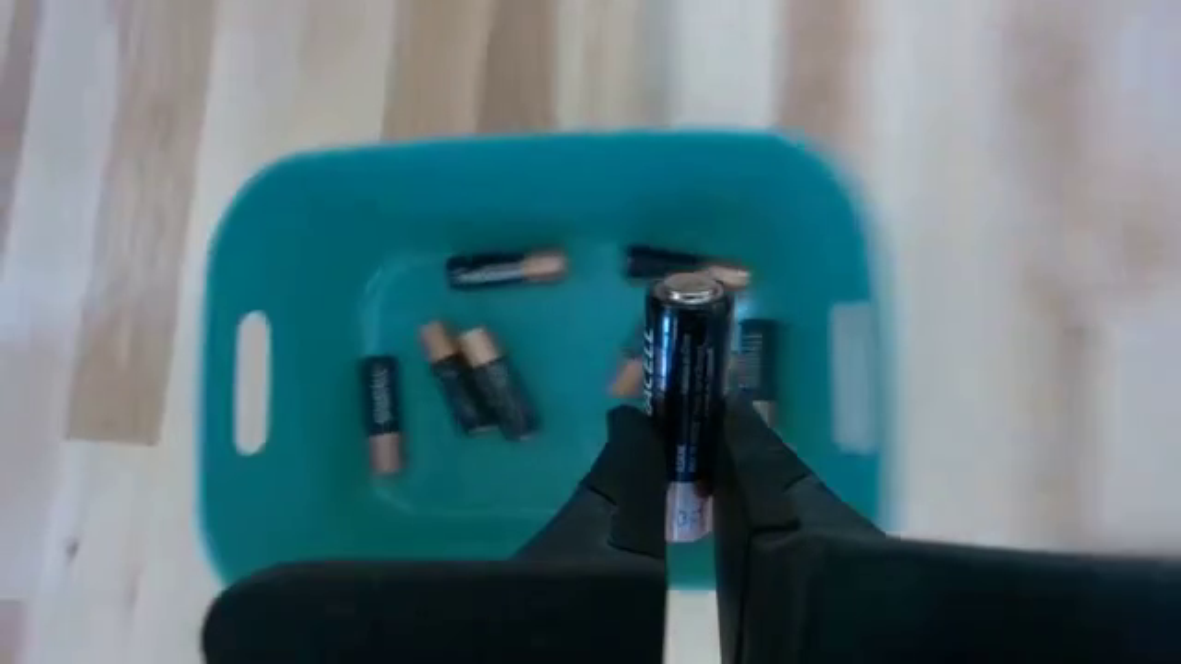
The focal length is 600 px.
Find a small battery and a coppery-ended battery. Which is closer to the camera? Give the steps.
Small battery: at (691, 301), depth ≈ 8.8 cm
Coppery-ended battery: at (379, 366), depth ≈ 24.6 cm
Comparison: 8.8 < 24.6
Closer to the camera: small battery
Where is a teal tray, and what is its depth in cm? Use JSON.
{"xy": [345, 222], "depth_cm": 21.7}
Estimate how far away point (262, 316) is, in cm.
21.1
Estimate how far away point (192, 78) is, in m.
0.28
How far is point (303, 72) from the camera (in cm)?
27.8
